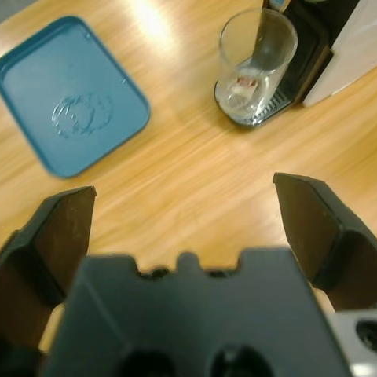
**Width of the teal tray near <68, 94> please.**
I'd put it at 6.6 inches.

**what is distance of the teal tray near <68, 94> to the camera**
About 13.5 inches.

